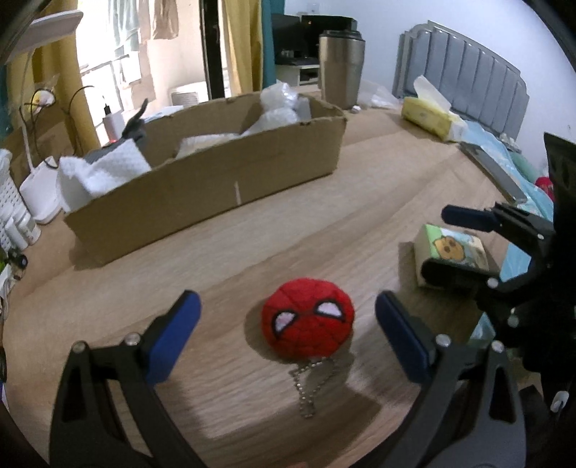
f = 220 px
How far does the camera sit from the spot at pixel (425, 79)? In inches, please. Leave out the unit.
=> 11.0
What's the distance to the cardboard box at pixel (216, 180) from the camera position? In inches, please. Leave out the unit.
=> 6.2
how far the cardboard box at pixel (216, 180) from the red Spider-Man plush ball at pixel (308, 327)
In inches, please. Leave out the unit.
=> 4.7
I need to know: is the red Spider-Man plush ball at pixel (308, 327) over 8.8 inches from the camera? Yes or no?
=> no
I need to know: is the spot at pixel (330, 58) over 5.6 inches from the camera? Yes or no?
=> yes
Depth of the spot at pixel (337, 320) from the viewer? In inches, please. Leave out the unit.
=> 4.1
Checking: how far is the spot at pixel (330, 58) from the spot at pixel (386, 183)? In inches, please. Leave out the unit.
=> 10.9
Can you tell me which is farther away, the spot at pixel (160, 153) or the spot at pixel (337, 365)?
=> spot at pixel (160, 153)
